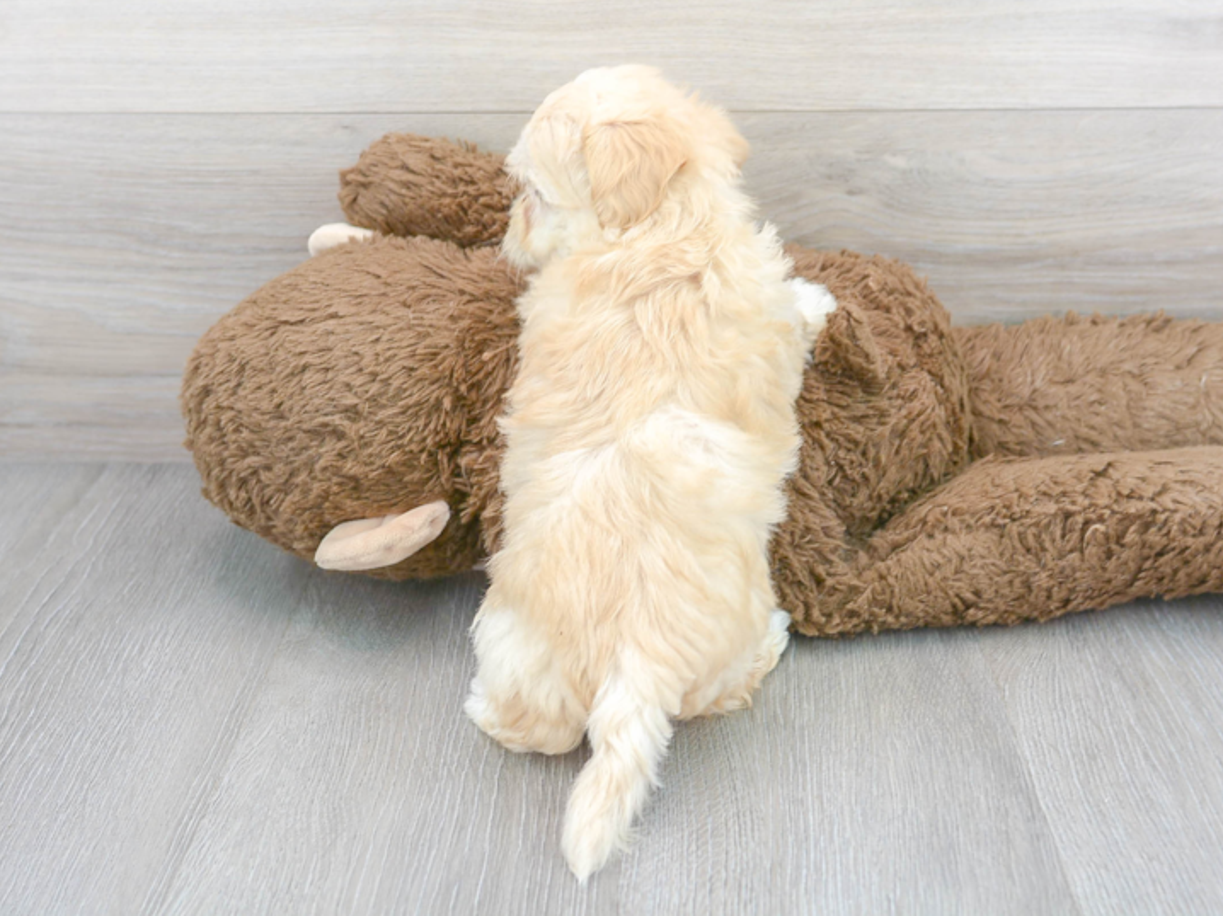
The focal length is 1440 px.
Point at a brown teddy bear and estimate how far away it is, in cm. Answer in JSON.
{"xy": [878, 431], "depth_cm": 75.5}
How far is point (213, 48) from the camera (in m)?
0.825
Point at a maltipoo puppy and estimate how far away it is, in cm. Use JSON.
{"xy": [636, 441], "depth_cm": 65.5}
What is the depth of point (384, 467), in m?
0.720
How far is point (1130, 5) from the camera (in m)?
0.811
